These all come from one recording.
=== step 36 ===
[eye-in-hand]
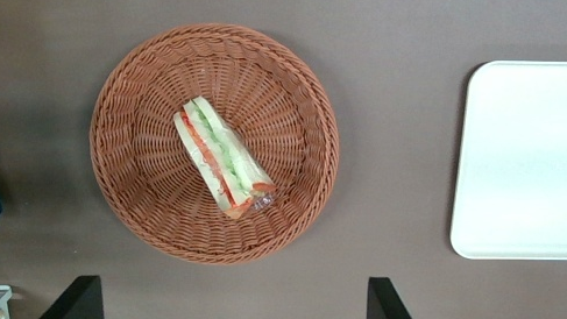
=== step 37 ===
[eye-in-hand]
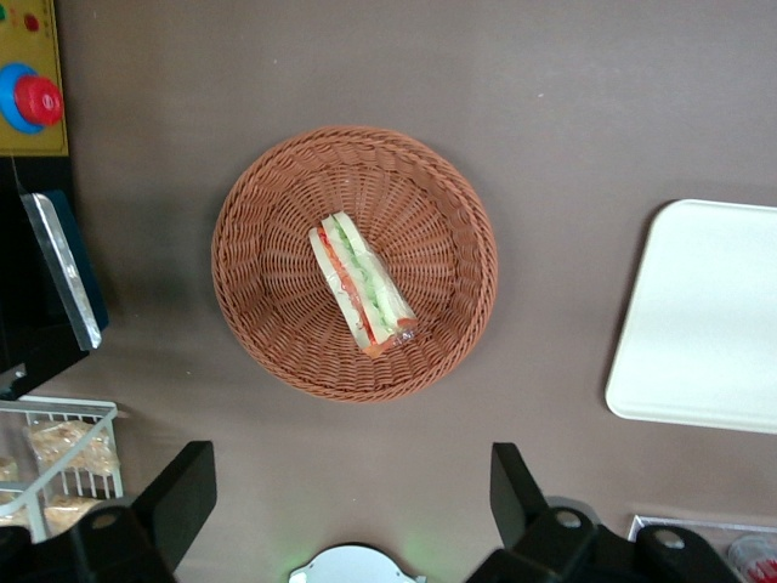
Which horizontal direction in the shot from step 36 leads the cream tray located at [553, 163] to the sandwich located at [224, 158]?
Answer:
Left.
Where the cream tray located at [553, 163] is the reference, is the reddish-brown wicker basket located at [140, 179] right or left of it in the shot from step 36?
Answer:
Left.
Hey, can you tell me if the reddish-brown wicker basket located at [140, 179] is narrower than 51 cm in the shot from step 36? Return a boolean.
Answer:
True
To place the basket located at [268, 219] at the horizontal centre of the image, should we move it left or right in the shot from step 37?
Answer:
Right.
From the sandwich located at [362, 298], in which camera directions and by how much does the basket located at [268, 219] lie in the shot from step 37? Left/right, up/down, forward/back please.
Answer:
Left: 10.5 cm; up: 8.5 cm; forward: 6.9 cm.
